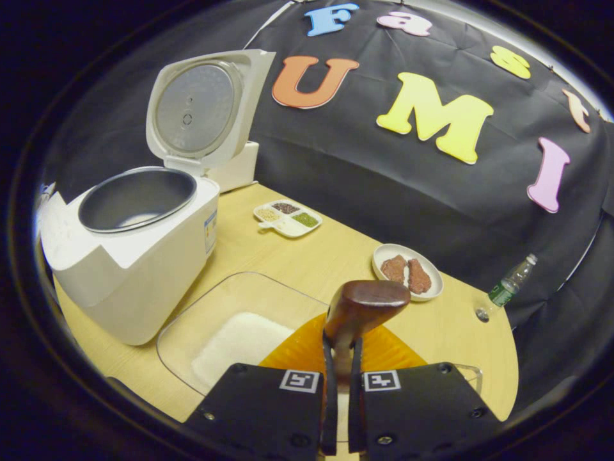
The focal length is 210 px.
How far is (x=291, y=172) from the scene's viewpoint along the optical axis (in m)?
0.730

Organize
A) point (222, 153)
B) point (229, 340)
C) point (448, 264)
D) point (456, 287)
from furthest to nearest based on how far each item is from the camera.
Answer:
1. point (448, 264)
2. point (456, 287)
3. point (222, 153)
4. point (229, 340)

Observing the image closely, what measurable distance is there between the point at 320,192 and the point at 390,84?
0.529 meters

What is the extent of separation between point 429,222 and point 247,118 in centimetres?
61.5

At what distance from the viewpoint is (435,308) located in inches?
13.99

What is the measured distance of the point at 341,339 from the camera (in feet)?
0.305

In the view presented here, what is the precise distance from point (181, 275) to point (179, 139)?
248 mm

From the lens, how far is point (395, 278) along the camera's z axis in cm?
41.5

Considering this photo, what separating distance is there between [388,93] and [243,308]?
787 mm

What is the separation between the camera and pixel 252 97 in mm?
221

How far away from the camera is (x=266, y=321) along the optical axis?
0.881 ft

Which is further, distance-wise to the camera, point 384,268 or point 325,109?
point 325,109

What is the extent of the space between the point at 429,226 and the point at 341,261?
0.365 meters

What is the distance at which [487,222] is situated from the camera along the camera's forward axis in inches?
19.18

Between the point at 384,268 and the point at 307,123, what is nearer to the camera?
the point at 384,268

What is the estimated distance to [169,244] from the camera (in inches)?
7.38

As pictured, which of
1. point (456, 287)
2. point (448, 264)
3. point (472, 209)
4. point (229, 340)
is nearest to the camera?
point (229, 340)

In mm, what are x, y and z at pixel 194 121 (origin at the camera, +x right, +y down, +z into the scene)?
(-188, -192, 245)

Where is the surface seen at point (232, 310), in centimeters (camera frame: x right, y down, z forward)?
(-11.5, 13.2, 27.0)

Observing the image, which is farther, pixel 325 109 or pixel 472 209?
pixel 325 109

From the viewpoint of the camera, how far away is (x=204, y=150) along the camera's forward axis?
270 mm

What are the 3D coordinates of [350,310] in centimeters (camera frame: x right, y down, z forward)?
(1.6, 3.6, 7.4)

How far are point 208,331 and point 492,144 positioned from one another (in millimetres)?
904
